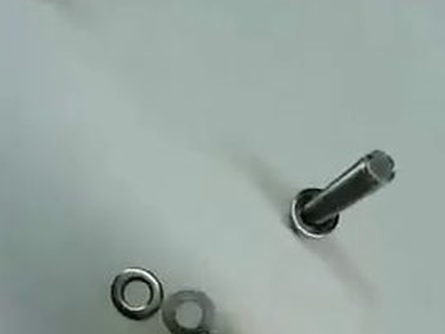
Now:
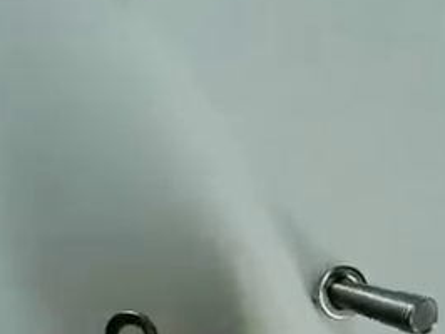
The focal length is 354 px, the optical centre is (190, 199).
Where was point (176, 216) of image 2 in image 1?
[153, 177]
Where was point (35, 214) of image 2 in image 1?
[27, 204]
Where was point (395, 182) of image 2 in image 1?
[340, 115]
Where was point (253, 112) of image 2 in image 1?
[201, 82]
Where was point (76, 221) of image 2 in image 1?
[64, 201]
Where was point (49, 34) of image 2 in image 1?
[17, 56]
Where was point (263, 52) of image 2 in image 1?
[200, 35]
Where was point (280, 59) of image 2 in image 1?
[215, 38]
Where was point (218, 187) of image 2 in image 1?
[184, 146]
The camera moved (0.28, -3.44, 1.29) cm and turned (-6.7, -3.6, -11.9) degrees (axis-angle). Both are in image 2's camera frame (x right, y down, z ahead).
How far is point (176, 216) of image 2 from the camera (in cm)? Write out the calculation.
In image 1: (153, 177)
Lens distortion: small
Without the rotation = (153, 177) rotated by (6.7, 3.6, 11.9) degrees = (185, 130)
Parallax in y = 130 - 216 = -86 px
Pixels from centre = 130 - 199 = -69 px
Depth = (focal length * move down - pixels from centre * move ahead) / parallax = (354 * (-3.44) - (-69) * 1.29) / (-86) = (-1217.76 - (-89.01)) / (-86) = -1128.75 / (-86) = 13.1 cm
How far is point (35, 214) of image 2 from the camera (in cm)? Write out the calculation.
In image 1: (27, 204)
Lens distortion: too large to triangulate
Depth by eye: about 13.1 cm
